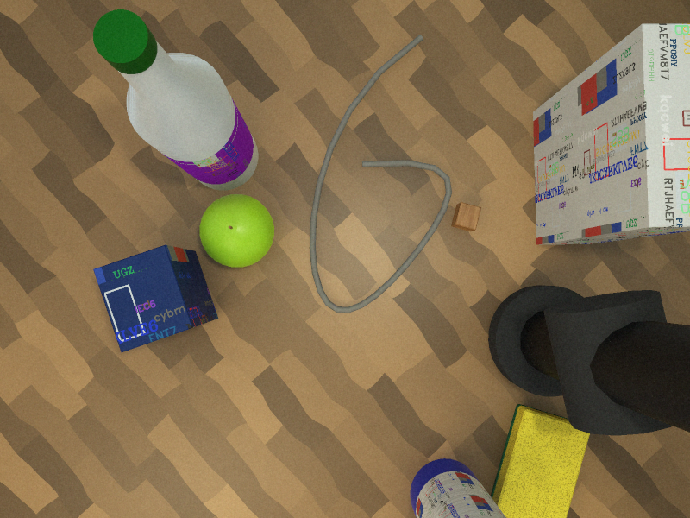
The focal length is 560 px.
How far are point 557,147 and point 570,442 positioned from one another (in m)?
0.304

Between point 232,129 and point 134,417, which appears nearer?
point 232,129

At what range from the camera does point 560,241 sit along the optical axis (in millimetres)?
552

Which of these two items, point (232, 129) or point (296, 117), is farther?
point (296, 117)

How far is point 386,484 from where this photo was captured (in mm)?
601

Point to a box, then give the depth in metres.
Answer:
(617,144), 0.440 metres

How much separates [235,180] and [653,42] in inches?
15.07

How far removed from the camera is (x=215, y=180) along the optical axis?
1.793 ft

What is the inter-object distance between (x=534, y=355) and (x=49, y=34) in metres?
0.610

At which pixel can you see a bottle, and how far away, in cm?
(178, 104), 37.9 cm

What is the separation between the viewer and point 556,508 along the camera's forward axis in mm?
578

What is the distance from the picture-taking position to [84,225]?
60.1 centimetres

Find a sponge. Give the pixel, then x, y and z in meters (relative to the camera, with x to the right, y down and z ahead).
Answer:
(538, 465), at (0.201, 0.214, 0.579)

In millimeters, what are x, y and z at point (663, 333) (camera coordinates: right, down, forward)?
(208, 49, 364)

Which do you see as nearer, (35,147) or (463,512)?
(463,512)

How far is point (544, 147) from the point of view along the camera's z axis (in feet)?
1.926

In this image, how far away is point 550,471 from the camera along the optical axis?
579 mm

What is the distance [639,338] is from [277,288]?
1.166ft

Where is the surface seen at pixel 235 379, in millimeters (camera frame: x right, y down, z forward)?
(-117, 129, 600)

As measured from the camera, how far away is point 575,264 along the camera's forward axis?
0.615 metres
